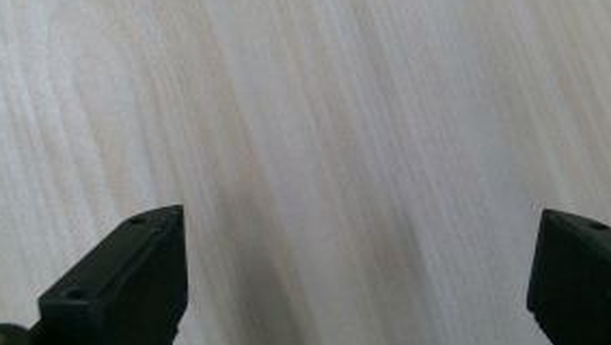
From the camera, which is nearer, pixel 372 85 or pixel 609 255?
pixel 609 255

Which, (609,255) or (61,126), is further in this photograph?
(61,126)

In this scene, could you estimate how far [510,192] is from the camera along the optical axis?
13.8 centimetres

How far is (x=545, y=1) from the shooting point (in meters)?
0.143

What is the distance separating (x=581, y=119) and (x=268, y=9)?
99mm

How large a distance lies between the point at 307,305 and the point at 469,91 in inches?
3.08

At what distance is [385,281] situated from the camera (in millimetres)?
133

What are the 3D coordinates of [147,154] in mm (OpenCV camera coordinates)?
(-43, -5, 129)

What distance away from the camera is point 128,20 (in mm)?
131

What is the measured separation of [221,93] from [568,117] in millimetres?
104

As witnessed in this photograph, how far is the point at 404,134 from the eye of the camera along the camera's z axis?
0.136m

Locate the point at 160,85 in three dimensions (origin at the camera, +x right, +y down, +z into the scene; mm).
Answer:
(-40, -24, 131)

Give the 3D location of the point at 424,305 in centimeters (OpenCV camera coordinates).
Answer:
(3.4, 3.8, 13.3)

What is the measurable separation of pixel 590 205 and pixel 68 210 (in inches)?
5.94

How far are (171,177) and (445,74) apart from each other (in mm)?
84

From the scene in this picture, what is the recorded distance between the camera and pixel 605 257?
0.068 meters

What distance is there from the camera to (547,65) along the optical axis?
14.2 cm

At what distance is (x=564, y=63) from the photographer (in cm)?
14.3

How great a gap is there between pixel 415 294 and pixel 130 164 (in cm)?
8.8

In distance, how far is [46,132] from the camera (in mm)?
127
